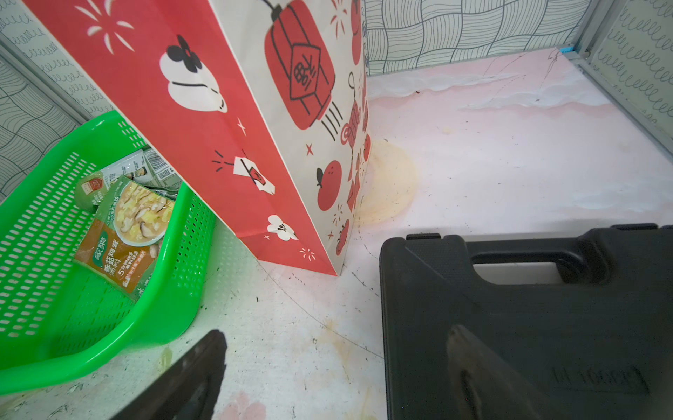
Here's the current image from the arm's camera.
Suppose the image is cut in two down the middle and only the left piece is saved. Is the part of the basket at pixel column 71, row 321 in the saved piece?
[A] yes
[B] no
A
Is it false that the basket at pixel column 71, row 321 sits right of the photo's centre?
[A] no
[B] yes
B
